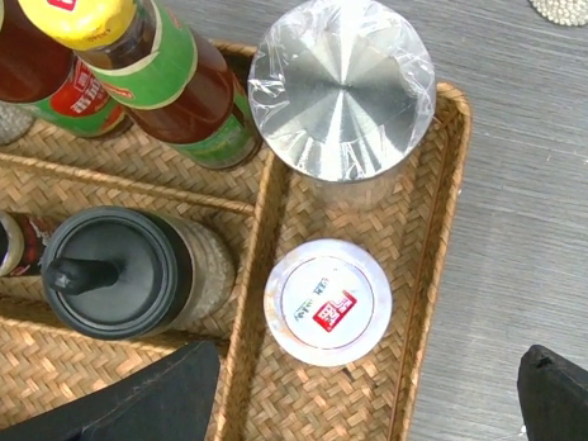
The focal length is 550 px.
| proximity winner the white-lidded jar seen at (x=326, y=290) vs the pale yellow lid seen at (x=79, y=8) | The pale yellow lid. |
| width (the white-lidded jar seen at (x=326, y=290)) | 6.0 cm. |
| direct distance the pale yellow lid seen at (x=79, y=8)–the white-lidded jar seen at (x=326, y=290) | 14.6 cm. |
